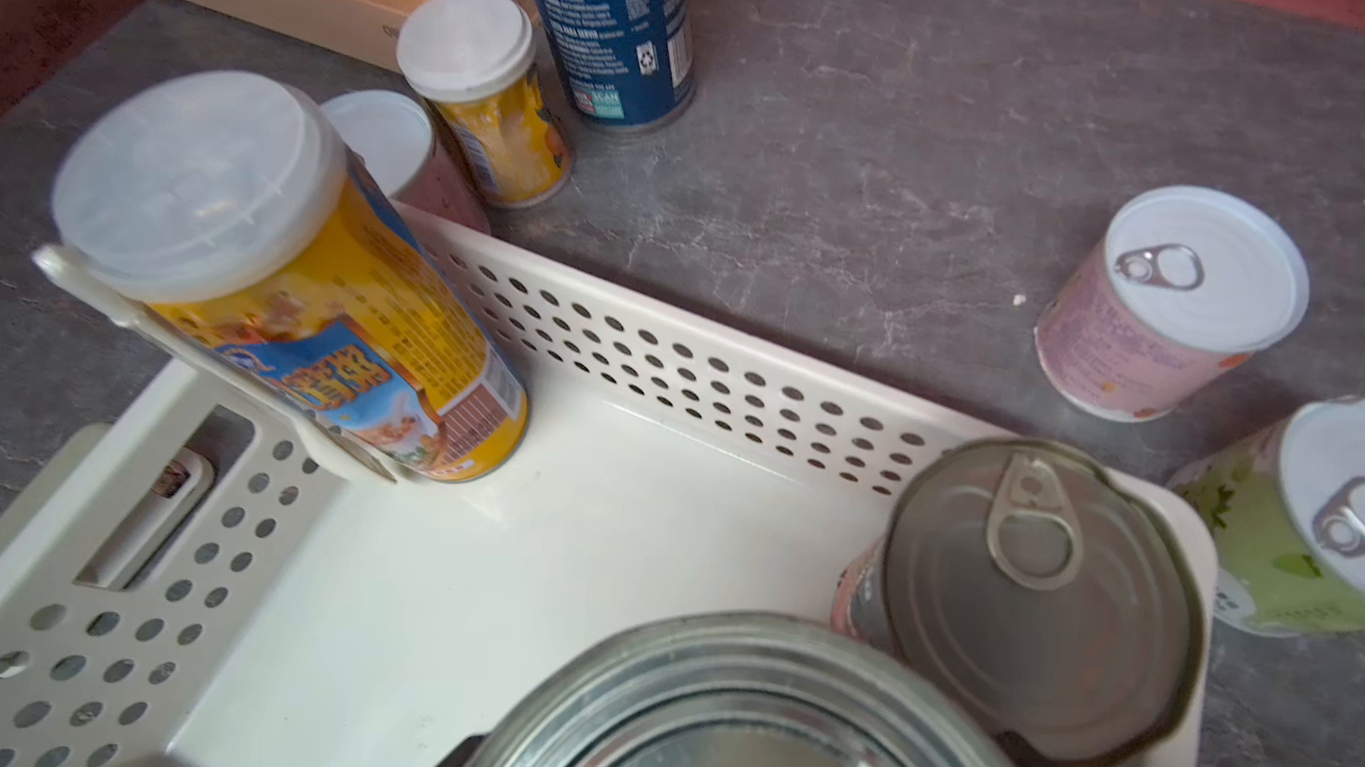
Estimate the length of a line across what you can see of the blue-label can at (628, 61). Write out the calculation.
Actual size ≈ 7.8 cm
Opposite edges: (556, 61), (692, 61)
Size in the image = 692 − 556 = 136 px
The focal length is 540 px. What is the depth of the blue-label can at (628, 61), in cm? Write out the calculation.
Depth = focal length × actual size / size in the image = 540 × 7.8 / 136 = 31.0 cm
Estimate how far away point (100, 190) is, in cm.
13.4
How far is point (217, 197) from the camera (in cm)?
13.3
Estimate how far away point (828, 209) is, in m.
0.312
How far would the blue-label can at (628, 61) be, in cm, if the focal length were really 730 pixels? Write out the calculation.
Depth = focal length × actual size / size in the image = 730 × 7.8 / 136 = 41.9 cm
